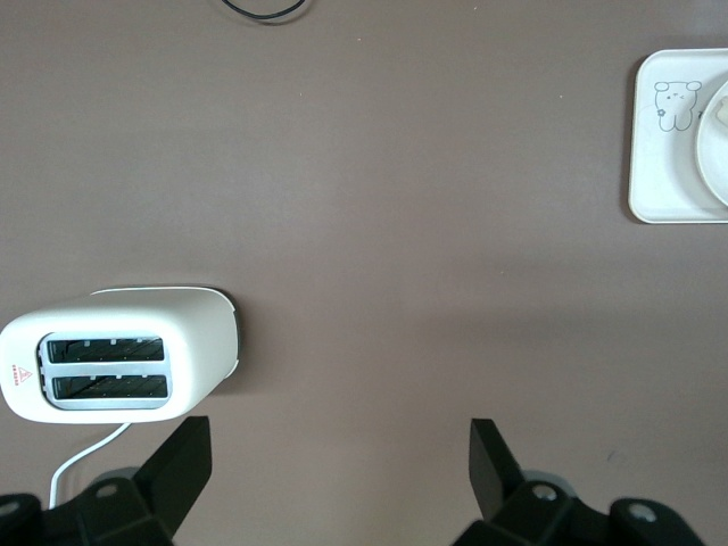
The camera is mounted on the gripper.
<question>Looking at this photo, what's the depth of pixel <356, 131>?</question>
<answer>0.593 m</answer>
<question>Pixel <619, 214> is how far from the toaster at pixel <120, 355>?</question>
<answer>0.665 m</answer>
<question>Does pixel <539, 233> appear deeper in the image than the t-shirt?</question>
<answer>not in the image</answer>
